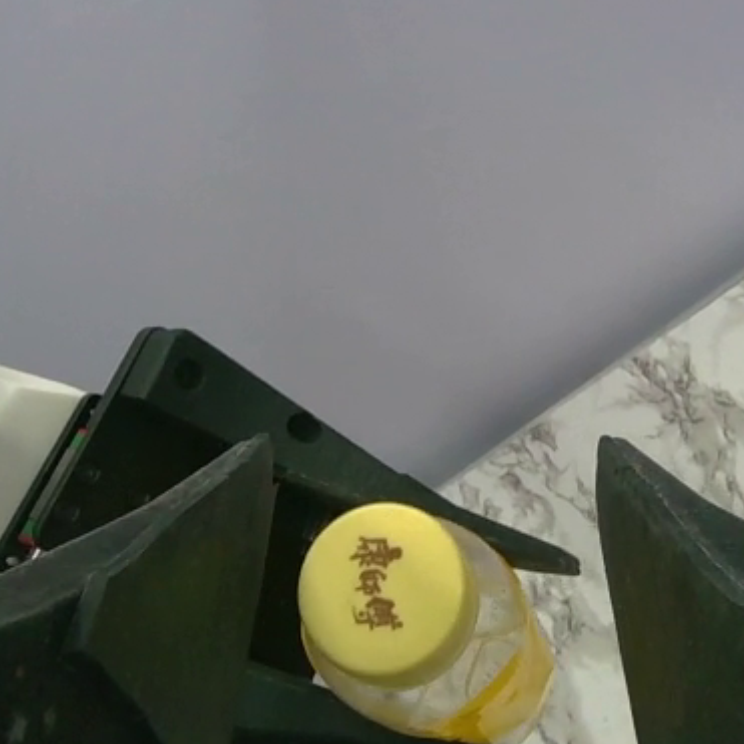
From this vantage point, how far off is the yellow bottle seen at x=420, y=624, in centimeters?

That's 12.6 cm.

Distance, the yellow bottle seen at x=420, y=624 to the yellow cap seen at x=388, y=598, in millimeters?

Around 7 mm, point to point.

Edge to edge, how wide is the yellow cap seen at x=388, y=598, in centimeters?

I'd say 3.0 cm.

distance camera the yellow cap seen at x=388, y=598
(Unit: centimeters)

That's 12.9 cm.

